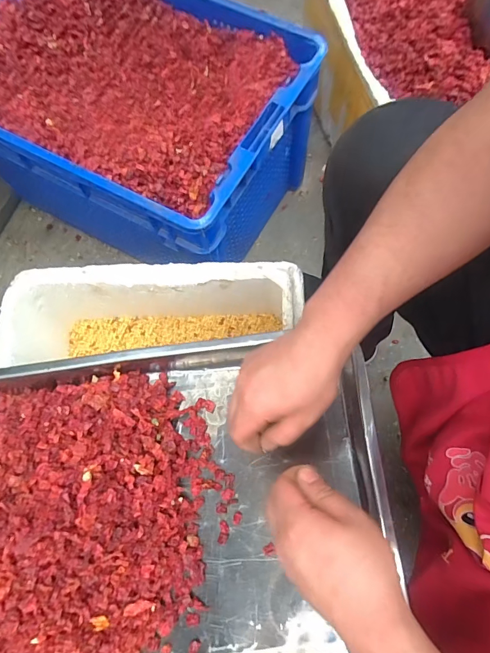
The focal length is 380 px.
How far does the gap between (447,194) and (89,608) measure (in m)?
0.498

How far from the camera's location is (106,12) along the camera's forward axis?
33.48 inches

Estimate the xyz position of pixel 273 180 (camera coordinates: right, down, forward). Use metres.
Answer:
(0.068, -0.295, 0.868)

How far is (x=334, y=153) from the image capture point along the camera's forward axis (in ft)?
1.361

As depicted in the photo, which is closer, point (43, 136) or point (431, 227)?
point (431, 227)

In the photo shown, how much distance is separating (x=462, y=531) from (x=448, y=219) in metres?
0.315

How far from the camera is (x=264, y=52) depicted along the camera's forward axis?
749mm

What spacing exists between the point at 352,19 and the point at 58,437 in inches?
35.60

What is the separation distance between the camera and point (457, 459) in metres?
0.407

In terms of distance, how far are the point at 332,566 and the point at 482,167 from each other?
295 mm

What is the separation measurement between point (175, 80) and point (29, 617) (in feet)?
3.015

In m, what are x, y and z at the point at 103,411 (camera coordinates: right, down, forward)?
(-0.166, 0.109, 0.457)

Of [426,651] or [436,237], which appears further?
[436,237]

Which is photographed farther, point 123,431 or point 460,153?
point 123,431

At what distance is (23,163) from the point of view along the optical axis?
2.542 feet

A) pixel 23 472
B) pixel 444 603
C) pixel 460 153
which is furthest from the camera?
pixel 23 472

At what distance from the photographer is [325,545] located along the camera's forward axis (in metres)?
0.236

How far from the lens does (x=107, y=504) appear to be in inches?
14.81

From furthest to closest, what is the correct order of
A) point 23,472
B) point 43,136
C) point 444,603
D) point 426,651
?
point 43,136
point 23,472
point 444,603
point 426,651

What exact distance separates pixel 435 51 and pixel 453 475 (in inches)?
27.46

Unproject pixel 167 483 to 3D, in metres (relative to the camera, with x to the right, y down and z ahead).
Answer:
(-0.086, 0.183, 0.417)

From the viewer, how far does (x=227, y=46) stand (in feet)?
2.612

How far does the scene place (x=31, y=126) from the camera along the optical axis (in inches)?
27.80
